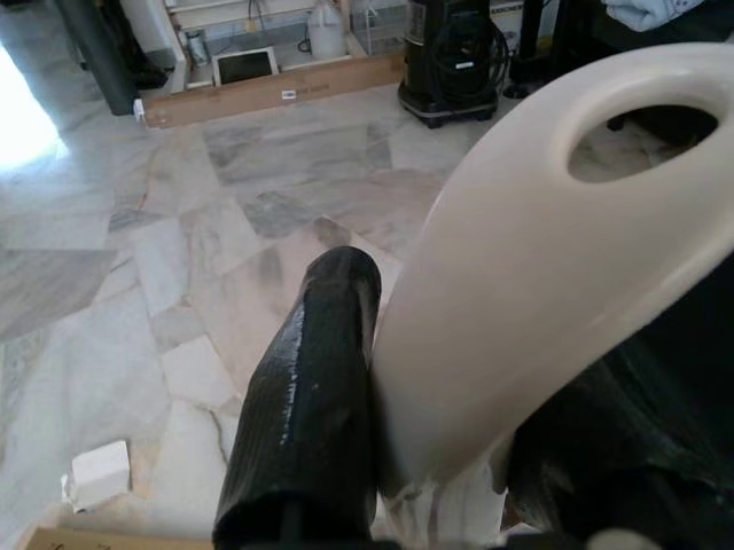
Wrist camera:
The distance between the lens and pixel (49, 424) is 858 millimetres.
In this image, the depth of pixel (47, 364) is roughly 951 millimetres.
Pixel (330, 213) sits 1207 millimetres from the camera.
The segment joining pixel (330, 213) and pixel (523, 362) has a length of 1141 millimetres.
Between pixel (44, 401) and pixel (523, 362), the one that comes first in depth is pixel (523, 362).
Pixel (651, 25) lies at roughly 815 millimetres from the camera.
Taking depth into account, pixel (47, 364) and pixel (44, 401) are 89 millimetres apart.
